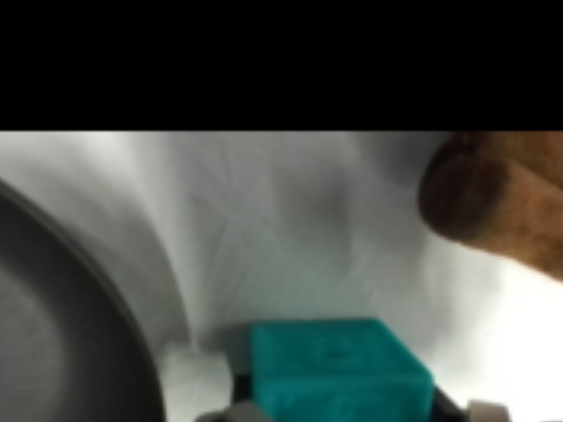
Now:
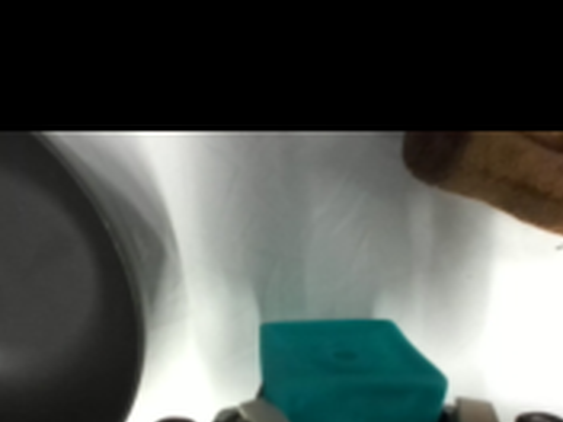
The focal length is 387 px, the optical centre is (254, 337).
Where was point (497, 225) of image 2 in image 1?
[518, 278]
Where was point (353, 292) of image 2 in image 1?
hidden
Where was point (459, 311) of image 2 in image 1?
[478, 370]
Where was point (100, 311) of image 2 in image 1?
[67, 384]
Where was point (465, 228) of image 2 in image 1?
[484, 282]
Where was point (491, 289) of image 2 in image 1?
[512, 346]
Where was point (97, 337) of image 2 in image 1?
[64, 413]
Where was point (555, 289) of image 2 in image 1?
out of view
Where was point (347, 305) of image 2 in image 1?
hidden
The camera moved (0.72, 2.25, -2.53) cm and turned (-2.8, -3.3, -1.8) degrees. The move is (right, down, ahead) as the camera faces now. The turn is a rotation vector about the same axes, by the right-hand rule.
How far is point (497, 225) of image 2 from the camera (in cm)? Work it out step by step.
Same point in image 1: (518, 278)
Lens distortion: small
Without the rotation = (518, 278) rotated by (2.8, 3.3, 1.8) degrees = (557, 265)
Parallax in x = 557 − 497 = 60 px
Pixels from centre = 557 − 254 = 303 px
Depth = (focal length × move right − pixels from centre × move ahead) / parallax = (387 × 0.72 − 303 × (-2.53)) / 60 = (278.64 − (-766.59)) / 60 = 1045.23 / 60 = 17.4 cm
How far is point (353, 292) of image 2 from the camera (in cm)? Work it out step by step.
Same point in image 1: hidden, so can't triangulate
Estimated depth ≈ 18.8 cm
